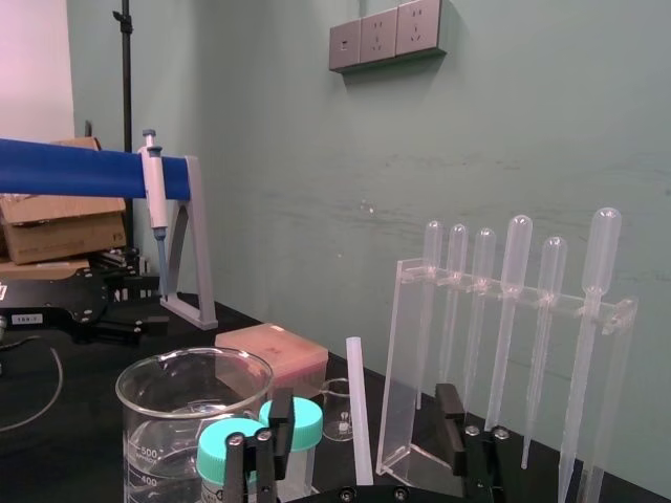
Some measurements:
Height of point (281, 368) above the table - 5 centimeters.
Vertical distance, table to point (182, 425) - 11 centimeters.
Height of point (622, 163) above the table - 30 centimeters.
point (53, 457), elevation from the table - 0 centimeters.
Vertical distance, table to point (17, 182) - 22 centimeters.
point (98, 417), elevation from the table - 0 centimeters.
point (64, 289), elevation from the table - 13 centimeters.
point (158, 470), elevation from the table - 8 centimeters.
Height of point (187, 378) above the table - 10 centimeters.
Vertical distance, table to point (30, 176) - 22 centimeters.
